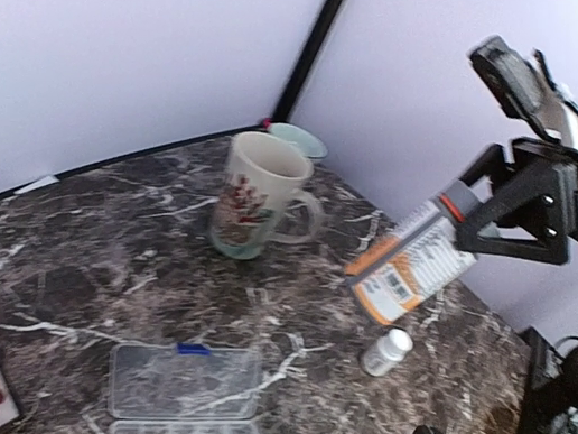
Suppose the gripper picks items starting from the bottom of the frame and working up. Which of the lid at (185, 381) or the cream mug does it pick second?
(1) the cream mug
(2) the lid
(1) the cream mug

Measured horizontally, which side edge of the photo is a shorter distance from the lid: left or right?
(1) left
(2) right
(1) left

